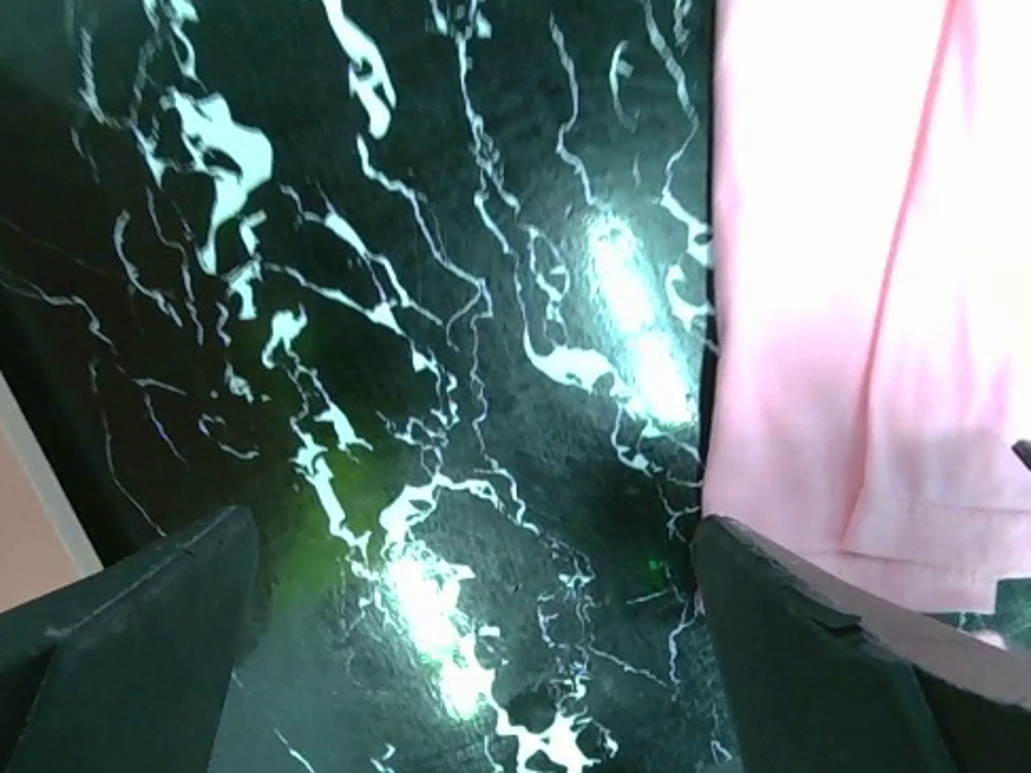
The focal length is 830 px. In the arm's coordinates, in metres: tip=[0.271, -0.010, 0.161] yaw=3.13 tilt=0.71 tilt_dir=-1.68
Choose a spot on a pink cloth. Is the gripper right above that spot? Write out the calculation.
Pink cloth: at (936, 87)
Spot straight below the gripper: (444, 417)
Gap right in the picture ≈ 0.170 m
Gap up in the picture ≈ 0.117 m
Picture right, in the arm's axes = (cos(yaw), sin(yaw)) = (cos(3.13), sin(3.13)) = (-1.000, 0.012)
Picture up, in the arm's axes = (-sin(yaw), cos(yaw)) = (-0.012, -1.000)
Move = gap right × picture right + gap up × picture up = 0.170 × (-1.000, 0.012) + 0.117 × (-0.012, -1.000) = (-0.171, -0.115) m
New position = tip + move = (0.271, -0.010) + (-0.171, -0.115) = (0.100, -0.125) m
Length of the move = √((-0.171)² + (-0.115)²) = 0.206 m
Lined up (within 0.02 m)? 0.206 ≥ 0.02, so no
